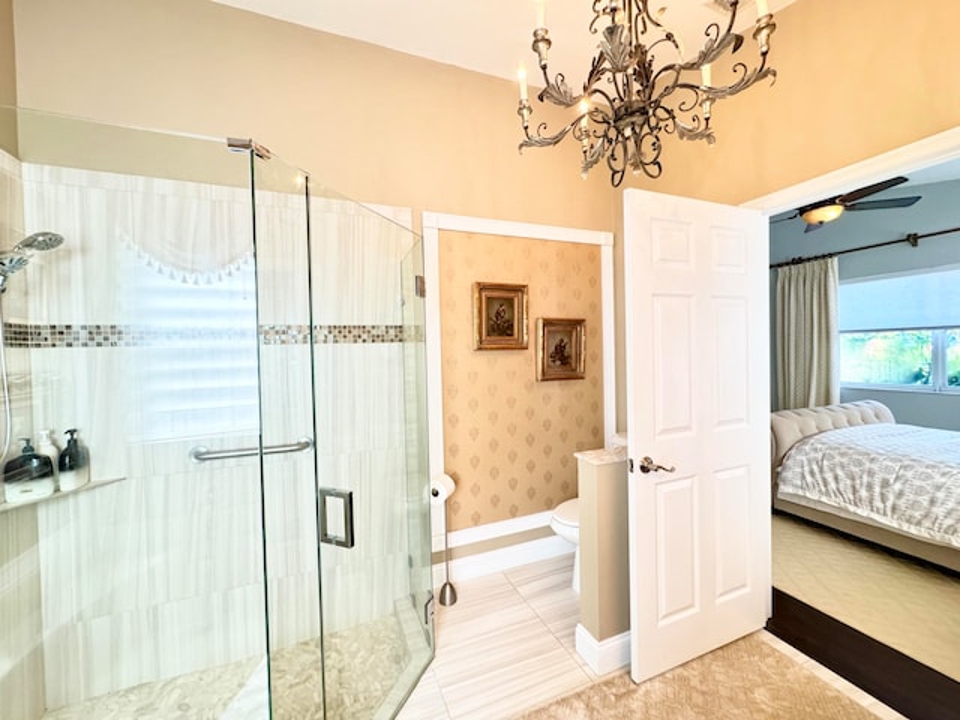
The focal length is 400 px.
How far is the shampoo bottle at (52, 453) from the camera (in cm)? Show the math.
Endpoints: (39, 431), (58, 489)
True span ≈ 23.3 cm
Span in the image = √((58 − 39)² + (489 − 431)²) = 61 px
Distance from the camera = focal length × true span ÷ span in the image = 400 × 23.3 ÷ 61 = 152.8 cm
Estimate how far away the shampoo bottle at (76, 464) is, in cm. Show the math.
Endpoints: (73, 428), (73, 490)
True span ≈ 24.5 cm
Span in the image = 490 − 428 = 62 px
Distance from the camera = focal length × true span ÷ span in the image = 400 × 24.5 ÷ 62 = 158.1 cm
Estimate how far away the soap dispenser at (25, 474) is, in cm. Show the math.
Endpoints: (27, 437), (27, 501)
True span ≈ 23.5 cm
Span in the image = 501 − 437 = 64 px
Distance from the camera = focal length × true span ÷ span in the image = 400 × 23.5 ÷ 64 = 146.9 cm
